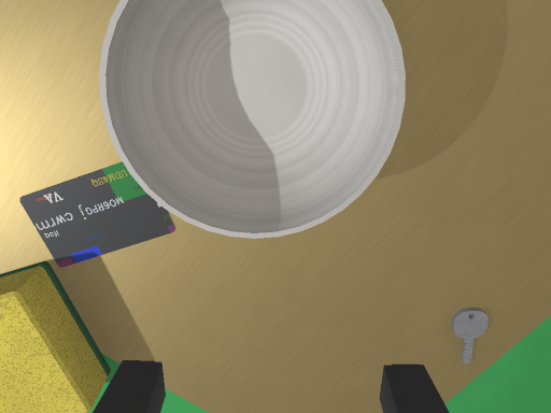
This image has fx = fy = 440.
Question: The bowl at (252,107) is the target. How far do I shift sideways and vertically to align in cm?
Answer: 1.3 left and 4.3 up

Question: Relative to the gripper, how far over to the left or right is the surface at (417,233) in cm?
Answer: 9.3 right

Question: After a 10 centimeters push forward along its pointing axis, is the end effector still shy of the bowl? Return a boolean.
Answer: True

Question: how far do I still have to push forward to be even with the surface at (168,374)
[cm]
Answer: 16.5

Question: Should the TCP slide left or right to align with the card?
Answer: left

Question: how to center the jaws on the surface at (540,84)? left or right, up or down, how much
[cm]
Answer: 15.3 right and 5.6 up

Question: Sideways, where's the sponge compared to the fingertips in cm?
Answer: 14.3 left

